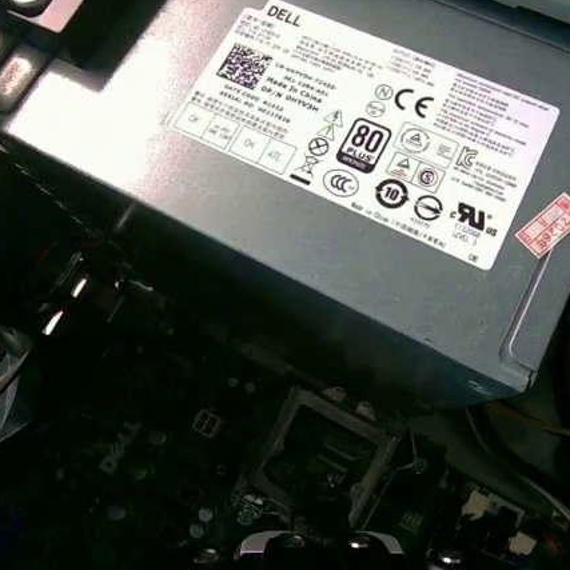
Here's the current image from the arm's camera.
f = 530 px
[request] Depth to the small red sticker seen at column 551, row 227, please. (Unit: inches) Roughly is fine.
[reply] 4 in
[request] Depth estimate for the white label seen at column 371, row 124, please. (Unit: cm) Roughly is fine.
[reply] 12 cm
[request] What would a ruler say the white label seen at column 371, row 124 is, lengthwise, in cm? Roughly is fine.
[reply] 8 cm
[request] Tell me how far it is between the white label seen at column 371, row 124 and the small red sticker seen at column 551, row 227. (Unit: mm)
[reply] 44 mm
